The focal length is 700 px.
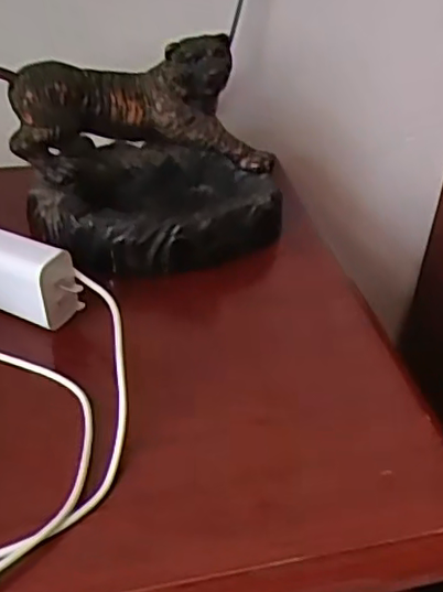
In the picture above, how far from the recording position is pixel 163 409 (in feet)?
1.226

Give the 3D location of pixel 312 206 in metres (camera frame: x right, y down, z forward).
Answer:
(0.095, -0.092, 0.738)

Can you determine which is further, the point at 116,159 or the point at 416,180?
the point at 416,180

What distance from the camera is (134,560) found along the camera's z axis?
30.0 cm

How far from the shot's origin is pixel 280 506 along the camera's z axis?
32.3 cm

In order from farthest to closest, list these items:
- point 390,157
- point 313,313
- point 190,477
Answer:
point 390,157, point 313,313, point 190,477

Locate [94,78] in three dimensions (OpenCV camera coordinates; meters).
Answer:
(-0.086, -0.147, 0.496)

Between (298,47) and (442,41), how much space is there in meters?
0.216

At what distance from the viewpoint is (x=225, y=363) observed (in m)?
0.397

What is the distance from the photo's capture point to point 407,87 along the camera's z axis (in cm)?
90.7

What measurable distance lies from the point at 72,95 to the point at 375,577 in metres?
0.354

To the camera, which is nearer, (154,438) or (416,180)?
(154,438)

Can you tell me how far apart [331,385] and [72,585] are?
0.174m

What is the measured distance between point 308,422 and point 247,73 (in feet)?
1.574

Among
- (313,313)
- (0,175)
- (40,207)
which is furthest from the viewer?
(0,175)

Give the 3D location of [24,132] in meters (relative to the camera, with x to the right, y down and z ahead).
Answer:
(-0.129, -0.106, 0.476)

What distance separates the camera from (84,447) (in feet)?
1.154

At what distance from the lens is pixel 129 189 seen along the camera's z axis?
0.528 m

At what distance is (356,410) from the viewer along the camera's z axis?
374mm

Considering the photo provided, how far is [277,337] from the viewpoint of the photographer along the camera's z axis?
410 millimetres

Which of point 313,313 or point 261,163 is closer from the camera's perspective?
point 313,313

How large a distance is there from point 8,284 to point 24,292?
0.012 metres

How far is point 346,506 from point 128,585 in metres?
0.107
